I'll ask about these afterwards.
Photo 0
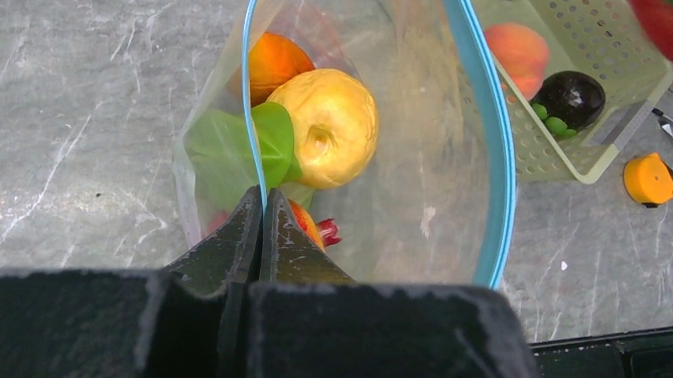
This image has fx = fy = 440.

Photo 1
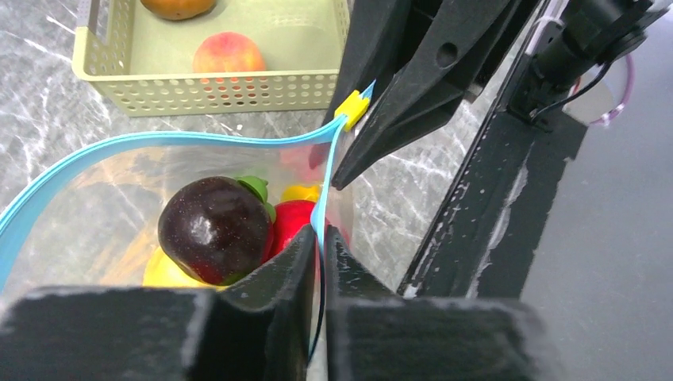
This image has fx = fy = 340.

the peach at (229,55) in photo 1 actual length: 3 inches.
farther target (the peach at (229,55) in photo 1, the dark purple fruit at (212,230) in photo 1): The peach.
